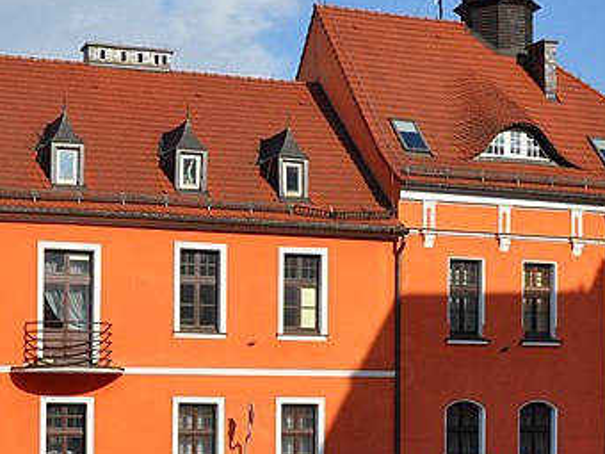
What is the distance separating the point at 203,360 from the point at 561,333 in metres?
9.89

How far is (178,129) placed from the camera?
115 feet

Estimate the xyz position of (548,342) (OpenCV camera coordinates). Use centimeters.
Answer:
(636, 299, 3753)

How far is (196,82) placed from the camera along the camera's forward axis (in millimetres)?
38420

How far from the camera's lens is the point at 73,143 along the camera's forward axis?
33.2m

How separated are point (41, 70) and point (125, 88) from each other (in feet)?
7.29

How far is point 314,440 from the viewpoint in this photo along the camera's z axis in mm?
34976

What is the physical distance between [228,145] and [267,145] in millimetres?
999

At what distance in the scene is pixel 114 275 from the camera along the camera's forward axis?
3296 centimetres

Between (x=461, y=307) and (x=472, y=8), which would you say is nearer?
(x=461, y=307)

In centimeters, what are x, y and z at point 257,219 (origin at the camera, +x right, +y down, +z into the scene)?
(-109, -17, 3427)

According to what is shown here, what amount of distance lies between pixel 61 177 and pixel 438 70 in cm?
1272

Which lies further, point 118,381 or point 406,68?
point 406,68

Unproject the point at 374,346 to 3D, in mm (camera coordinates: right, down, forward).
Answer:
(1772, 2943, 35591)

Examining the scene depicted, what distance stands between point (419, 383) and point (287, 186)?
5.92 metres

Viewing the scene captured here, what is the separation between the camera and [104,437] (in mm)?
32648

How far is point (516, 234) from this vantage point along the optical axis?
122 feet

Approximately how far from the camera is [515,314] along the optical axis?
37156 mm

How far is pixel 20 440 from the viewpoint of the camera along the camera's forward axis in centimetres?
3186

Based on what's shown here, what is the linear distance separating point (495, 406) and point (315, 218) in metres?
6.88
